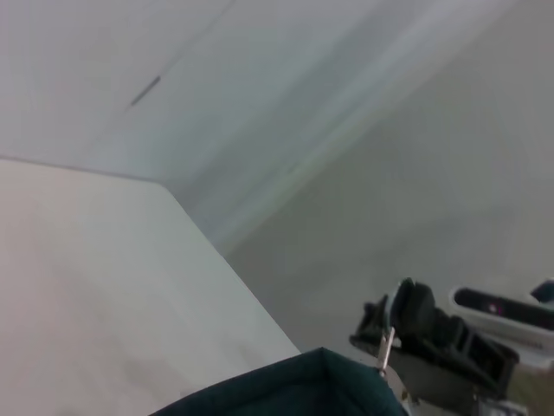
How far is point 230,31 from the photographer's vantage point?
1.811 ft

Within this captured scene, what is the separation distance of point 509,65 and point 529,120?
16.2cm

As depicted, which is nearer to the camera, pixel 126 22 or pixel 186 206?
pixel 126 22

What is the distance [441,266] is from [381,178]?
0.310 meters

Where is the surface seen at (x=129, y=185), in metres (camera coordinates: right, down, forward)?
(-0.185, -0.032, 0.691)

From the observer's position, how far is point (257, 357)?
2.132ft

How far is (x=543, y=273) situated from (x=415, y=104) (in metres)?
0.605

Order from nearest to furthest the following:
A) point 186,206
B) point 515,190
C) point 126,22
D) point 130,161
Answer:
point 126,22
point 130,161
point 186,206
point 515,190

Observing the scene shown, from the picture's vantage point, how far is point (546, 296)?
1.586 metres

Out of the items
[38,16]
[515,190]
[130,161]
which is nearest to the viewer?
[38,16]

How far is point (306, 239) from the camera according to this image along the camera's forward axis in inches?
62.47

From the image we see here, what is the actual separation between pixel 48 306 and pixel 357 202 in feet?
4.038

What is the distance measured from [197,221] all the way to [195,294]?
0.473 meters

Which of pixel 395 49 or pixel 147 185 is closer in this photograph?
pixel 147 185

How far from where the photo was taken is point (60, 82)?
45.1 centimetres

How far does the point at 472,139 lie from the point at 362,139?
303mm

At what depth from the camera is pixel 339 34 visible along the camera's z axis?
750 mm

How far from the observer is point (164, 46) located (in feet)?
1.639

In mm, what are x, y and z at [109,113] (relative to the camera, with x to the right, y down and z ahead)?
(-164, -98, 537)

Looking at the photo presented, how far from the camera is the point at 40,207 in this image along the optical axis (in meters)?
0.492

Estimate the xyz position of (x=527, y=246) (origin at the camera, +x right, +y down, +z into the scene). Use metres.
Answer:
(0.727, 0.103, 1.512)

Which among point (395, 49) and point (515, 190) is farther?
point (515, 190)

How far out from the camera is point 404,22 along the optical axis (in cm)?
89.1
